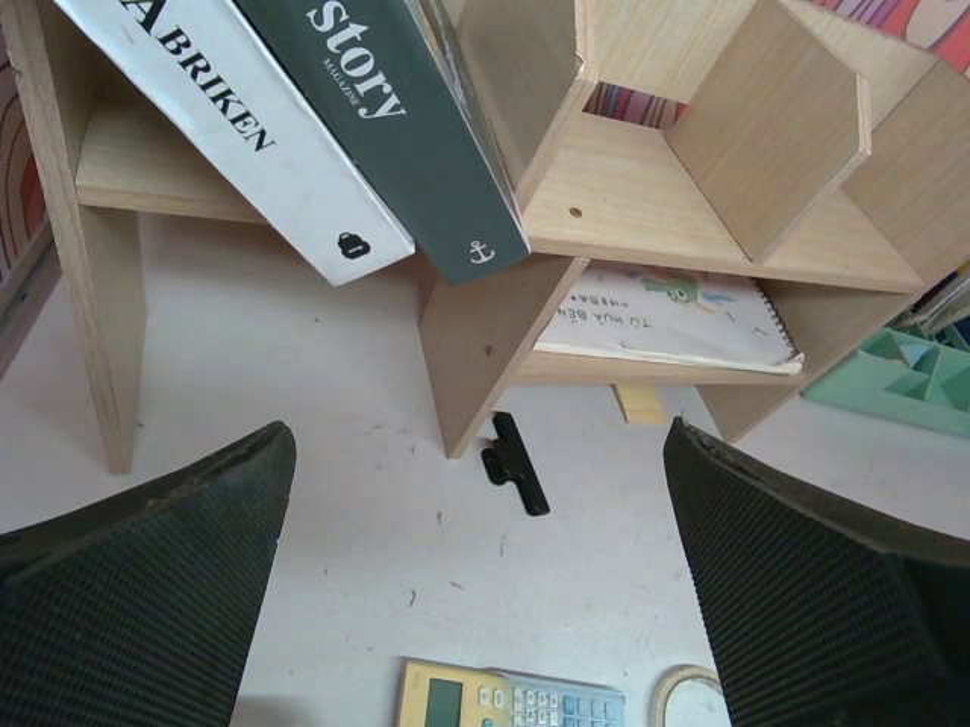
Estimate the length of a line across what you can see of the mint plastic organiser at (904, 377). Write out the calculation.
Real span: about 11.1 cm
Edge pixels: (885, 417), (905, 333)
Apparent span = sqrt((905 - 885)^2 + (417 - 333)^2) = 86 px
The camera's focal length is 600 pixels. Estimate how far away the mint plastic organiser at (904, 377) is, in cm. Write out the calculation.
Depth = focal length * real span / apparent span = 600 * 11.1 / 86 = 77.4 cm
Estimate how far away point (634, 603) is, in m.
0.487
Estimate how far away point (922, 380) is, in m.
0.757
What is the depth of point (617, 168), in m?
0.399
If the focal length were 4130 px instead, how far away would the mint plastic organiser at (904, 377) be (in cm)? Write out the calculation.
Depth = focal length * real span / apparent span = 4130 * 11.1 / 86 = 533.1 cm
